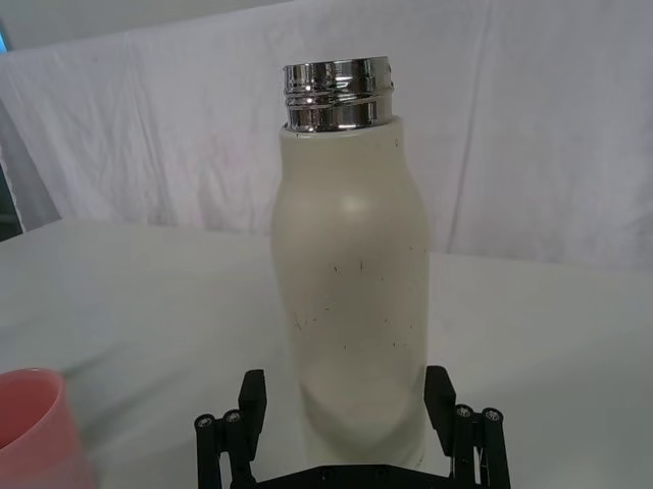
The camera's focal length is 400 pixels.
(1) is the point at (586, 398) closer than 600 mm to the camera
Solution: Yes.
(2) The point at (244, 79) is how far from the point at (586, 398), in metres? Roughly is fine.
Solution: 0.55 m.
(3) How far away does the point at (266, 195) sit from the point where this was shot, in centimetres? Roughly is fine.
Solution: 64 cm.
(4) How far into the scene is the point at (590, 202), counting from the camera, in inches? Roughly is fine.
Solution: 18 in.
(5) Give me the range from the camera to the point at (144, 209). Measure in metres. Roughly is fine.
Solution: 0.76 m.
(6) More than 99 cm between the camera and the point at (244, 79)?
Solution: No.
